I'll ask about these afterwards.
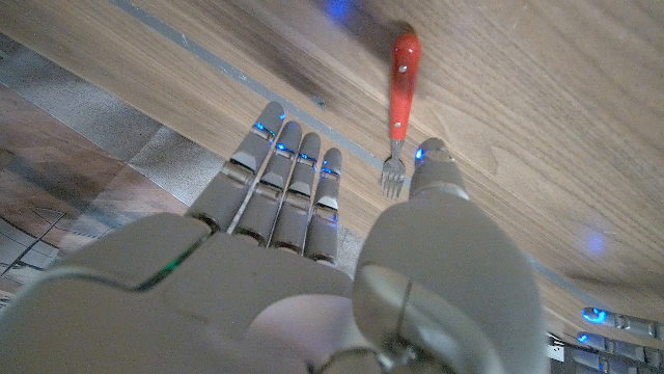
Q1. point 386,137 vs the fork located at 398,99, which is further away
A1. point 386,137

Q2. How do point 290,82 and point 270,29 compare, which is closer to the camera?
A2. point 270,29

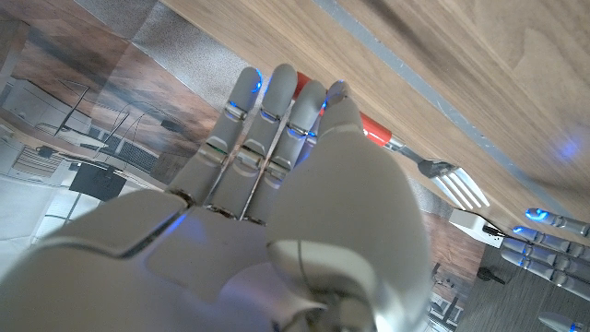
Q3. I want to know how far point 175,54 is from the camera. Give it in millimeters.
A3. 401mm

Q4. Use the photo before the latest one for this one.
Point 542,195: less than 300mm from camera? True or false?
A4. true

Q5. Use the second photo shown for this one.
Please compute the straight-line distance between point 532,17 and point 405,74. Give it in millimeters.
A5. 107mm

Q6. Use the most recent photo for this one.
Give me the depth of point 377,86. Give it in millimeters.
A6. 288mm

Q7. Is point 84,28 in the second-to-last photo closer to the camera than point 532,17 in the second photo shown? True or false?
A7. false

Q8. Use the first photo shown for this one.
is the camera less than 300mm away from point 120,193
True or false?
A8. false

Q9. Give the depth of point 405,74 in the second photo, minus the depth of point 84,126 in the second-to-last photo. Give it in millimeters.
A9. -172mm

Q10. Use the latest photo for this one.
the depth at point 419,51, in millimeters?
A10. 205mm

